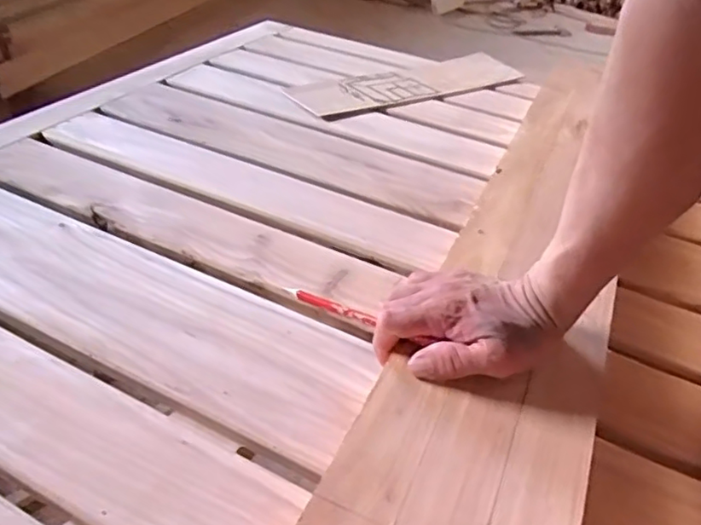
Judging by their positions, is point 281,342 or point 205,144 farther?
point 205,144

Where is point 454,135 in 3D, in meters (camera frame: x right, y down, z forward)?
(0.156, -0.192, 0.917)

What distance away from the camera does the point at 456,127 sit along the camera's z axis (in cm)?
93.6

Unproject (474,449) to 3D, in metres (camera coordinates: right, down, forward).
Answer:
(0.081, 0.123, 0.398)

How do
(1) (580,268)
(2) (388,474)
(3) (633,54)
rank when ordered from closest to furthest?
(3) (633,54)
(2) (388,474)
(1) (580,268)

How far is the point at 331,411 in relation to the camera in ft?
1.554

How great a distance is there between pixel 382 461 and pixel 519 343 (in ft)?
0.425

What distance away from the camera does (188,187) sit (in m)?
0.724

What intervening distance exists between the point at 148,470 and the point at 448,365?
222mm

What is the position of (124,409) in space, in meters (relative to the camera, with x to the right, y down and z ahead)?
(-0.171, 0.111, 0.458)

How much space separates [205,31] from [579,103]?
214.6 cm

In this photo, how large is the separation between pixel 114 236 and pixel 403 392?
36.9 cm

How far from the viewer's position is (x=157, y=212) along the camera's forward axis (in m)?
0.673

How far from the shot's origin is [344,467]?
1.232ft

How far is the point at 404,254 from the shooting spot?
2.154ft

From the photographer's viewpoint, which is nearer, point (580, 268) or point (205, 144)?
point (580, 268)

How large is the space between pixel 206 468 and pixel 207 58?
81.3cm

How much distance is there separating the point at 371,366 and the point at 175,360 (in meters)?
0.163

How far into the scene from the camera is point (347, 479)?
1.211 feet

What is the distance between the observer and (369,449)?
1.274 feet

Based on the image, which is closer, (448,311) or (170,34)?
(448,311)

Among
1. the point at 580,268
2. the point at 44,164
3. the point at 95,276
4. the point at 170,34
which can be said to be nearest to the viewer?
the point at 580,268

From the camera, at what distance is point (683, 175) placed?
364mm
